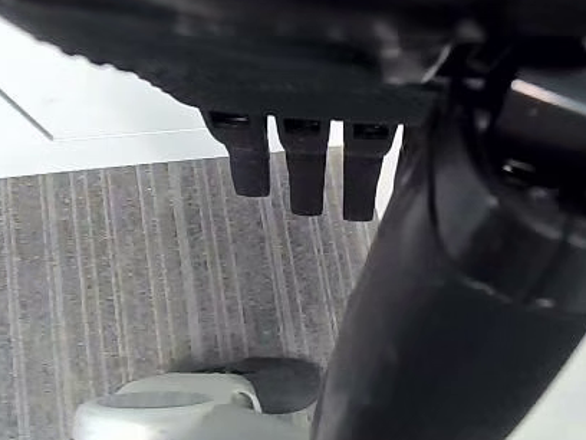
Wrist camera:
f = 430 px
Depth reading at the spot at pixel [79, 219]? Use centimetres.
About 67 cm.
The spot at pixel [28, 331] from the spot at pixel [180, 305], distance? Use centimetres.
That's roughly 19 cm.
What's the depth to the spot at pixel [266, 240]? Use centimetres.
Approximately 67 cm.
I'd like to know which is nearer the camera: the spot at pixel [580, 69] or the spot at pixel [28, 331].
Pretty sure it's the spot at pixel [580, 69].
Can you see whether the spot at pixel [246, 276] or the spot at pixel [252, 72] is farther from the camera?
The spot at pixel [246, 276].
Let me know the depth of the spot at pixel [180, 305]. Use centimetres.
65 cm or so.
